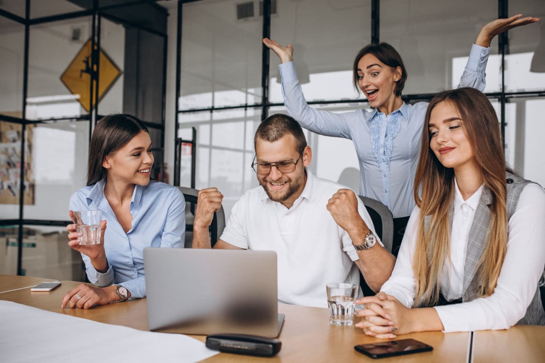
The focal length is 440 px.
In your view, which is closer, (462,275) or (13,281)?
(462,275)

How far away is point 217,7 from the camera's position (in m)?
4.86

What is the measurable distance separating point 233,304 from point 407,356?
15.7 inches

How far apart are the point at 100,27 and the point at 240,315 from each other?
183 inches

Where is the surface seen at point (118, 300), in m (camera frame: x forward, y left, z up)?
(1.43, 0.50, -0.39)

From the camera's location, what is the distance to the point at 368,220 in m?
1.66

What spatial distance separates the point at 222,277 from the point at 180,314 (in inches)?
5.9

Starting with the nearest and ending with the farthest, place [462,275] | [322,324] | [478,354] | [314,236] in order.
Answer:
[478,354] → [322,324] → [462,275] → [314,236]

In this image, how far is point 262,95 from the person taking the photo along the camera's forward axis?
4574mm

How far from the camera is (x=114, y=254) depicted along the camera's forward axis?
6.06 feet

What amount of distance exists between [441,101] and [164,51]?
434 centimetres

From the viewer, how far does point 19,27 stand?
4691mm

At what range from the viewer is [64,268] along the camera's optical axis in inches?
191

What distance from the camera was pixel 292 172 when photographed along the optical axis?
1.78m

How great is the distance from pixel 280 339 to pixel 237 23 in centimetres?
425

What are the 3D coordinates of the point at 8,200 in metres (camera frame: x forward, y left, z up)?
(4.63, 2.79, -0.21)

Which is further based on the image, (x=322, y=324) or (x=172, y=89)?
(x=172, y=89)

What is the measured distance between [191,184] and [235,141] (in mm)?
695

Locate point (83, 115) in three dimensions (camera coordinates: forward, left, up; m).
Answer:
(4.80, 2.08, 0.73)

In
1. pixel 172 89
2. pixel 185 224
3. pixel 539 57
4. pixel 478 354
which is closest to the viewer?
pixel 478 354

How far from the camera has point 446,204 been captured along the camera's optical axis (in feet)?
4.96

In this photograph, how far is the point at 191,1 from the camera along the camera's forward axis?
16.3 feet

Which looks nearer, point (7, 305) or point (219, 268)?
point (219, 268)
